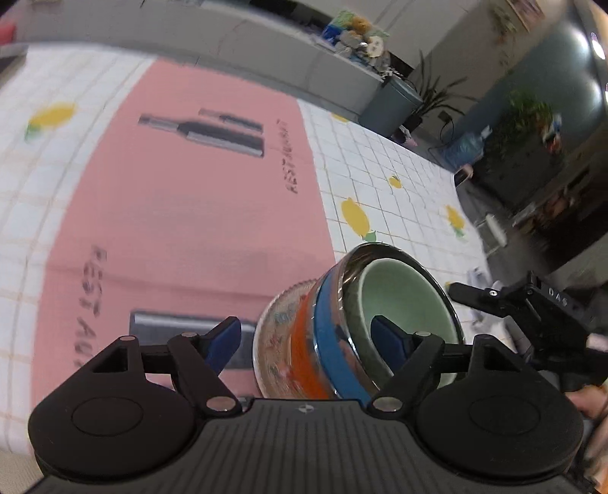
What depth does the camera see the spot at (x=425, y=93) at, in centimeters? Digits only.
168.0

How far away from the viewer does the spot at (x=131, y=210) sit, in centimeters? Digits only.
22.5

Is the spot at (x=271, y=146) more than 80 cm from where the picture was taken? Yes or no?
no

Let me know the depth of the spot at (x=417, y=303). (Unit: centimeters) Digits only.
18.0

